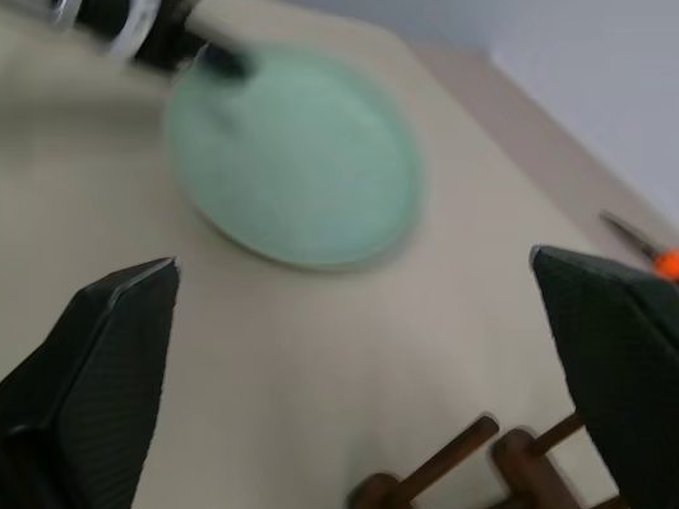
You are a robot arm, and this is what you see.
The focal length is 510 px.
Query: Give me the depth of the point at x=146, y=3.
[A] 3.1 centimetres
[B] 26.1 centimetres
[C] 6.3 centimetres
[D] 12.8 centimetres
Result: B
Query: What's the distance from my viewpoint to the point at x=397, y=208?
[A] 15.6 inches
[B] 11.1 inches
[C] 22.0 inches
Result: A
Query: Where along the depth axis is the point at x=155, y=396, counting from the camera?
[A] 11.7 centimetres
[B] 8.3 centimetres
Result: B
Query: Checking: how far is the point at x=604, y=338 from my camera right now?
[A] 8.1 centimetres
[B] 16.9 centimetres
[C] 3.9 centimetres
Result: A
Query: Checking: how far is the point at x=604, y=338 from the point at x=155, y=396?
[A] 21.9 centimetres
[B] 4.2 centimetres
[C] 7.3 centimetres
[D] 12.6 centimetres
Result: C
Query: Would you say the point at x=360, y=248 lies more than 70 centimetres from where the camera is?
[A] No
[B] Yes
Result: A
